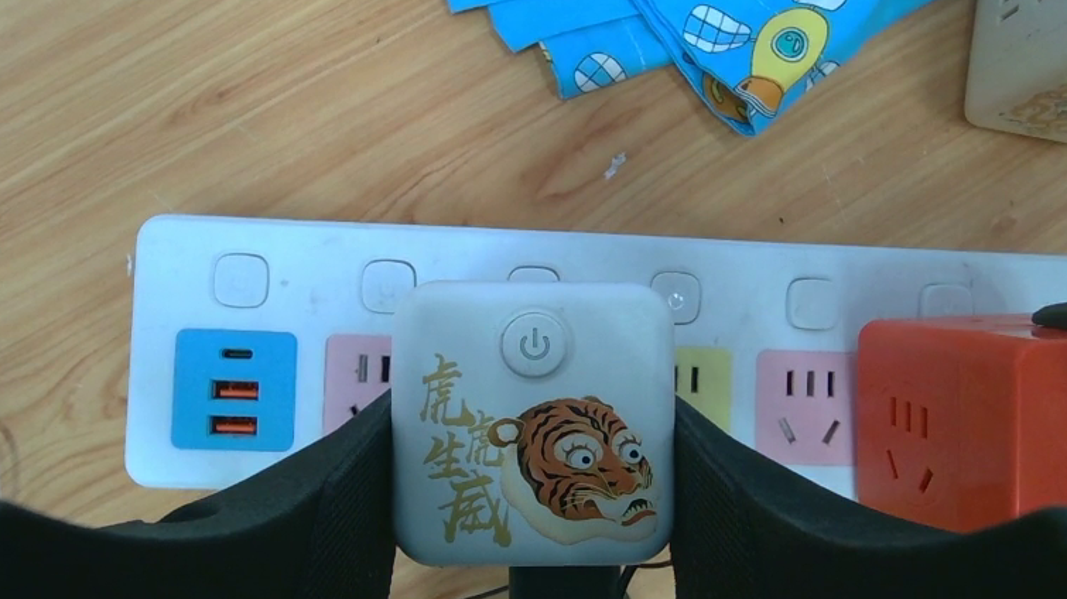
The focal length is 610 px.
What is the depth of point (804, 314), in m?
0.18
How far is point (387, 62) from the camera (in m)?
0.21
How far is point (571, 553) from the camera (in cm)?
11.7
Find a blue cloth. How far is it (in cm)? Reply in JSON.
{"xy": [598, 54], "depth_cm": 20.3}
